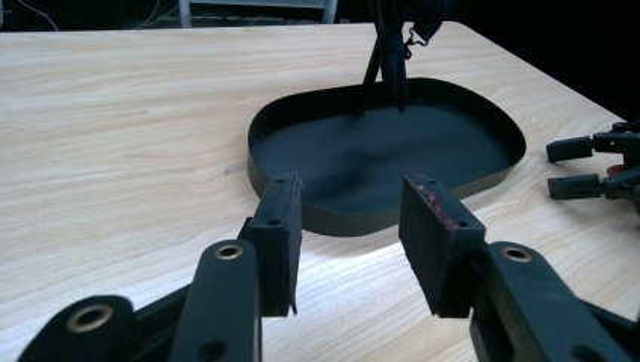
Roughly how far is point (210, 231) from point (156, 121) in the actual scene?
[a] 30 centimetres
[b] 64 centimetres
[c] 14 centimetres
[d] 6 centimetres
Answer:
c
I need the actual distance from point (89, 223) to point (302, 294), not the on-screen one.
[a] 15 centimetres
[b] 11 centimetres
Answer:
a
How far into the scene is point (341, 248), counting from the camera?
[a] 24 centimetres
[b] 83 centimetres
[c] 45 centimetres
[d] 13 centimetres
Answer:
a
